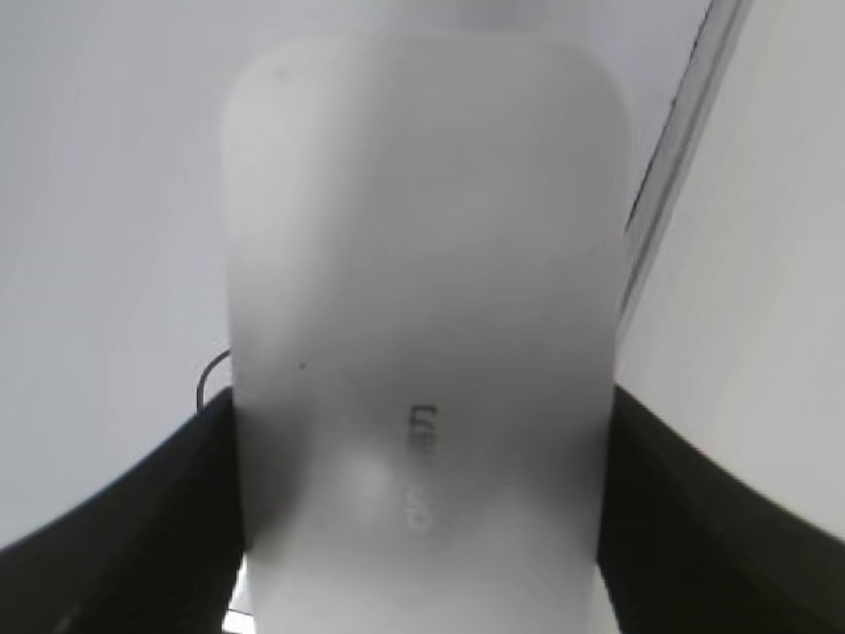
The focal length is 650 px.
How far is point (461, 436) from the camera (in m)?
0.101
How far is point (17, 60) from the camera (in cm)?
28.5
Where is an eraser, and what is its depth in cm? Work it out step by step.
Pixel: (424, 344)
Edge pixels: (231, 333), (613, 333)
Apparent span = 613 − 231 = 382 px
Physical span ≈ 5.8 cm
Distance from the camera = focal length × physical span ÷ apparent span = 650 × 5.8 ÷ 382 = 9.9 cm
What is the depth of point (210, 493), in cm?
9.3
